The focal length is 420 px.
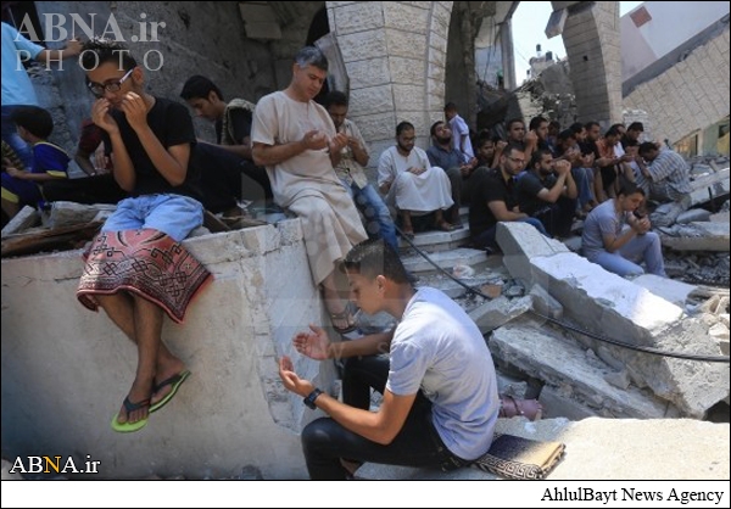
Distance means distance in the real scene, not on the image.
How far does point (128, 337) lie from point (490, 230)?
2.75 metres

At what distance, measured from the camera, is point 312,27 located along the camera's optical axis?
7.19 metres

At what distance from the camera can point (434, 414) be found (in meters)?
1.61

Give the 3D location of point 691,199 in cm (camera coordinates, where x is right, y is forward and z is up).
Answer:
(504, 656, 86)

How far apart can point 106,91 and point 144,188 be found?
0.42 metres

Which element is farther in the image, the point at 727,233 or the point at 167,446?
the point at 727,233

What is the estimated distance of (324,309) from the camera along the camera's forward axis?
254cm

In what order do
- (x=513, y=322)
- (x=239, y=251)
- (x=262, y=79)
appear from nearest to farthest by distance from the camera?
1. (x=239, y=251)
2. (x=513, y=322)
3. (x=262, y=79)

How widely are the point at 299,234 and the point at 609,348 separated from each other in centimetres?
209

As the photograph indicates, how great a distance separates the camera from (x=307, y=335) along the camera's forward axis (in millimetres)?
1799

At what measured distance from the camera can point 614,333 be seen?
2670 mm

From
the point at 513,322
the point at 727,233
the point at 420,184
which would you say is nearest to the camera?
the point at 513,322

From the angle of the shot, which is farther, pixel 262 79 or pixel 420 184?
pixel 262 79

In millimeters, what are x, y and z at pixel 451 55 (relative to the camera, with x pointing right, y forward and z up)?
(1973, 9742, 4576)

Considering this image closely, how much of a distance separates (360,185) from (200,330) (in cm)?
167

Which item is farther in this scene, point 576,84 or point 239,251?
point 576,84

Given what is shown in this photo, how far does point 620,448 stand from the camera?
5.50ft

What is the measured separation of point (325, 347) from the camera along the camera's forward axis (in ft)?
6.03

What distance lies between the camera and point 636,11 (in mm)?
7492

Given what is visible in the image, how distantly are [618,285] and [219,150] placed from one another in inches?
110

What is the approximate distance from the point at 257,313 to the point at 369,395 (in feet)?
2.24

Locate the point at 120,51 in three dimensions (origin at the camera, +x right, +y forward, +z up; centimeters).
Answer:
(-101, 175, 84)

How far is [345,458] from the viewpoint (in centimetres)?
169
